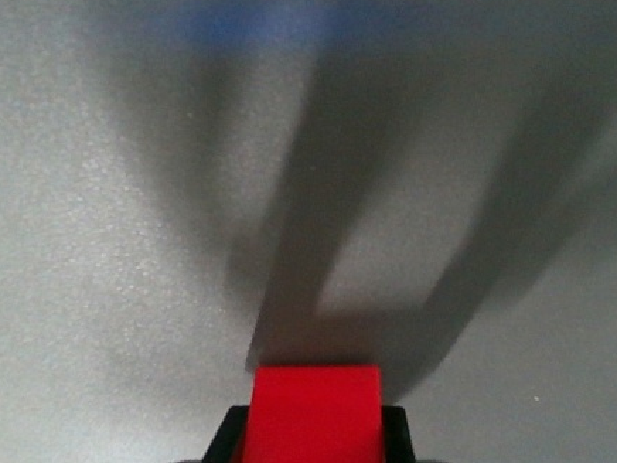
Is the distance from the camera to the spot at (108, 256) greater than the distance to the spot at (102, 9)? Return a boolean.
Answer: true
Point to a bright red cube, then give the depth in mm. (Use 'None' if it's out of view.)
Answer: (314, 450), 130 millimetres
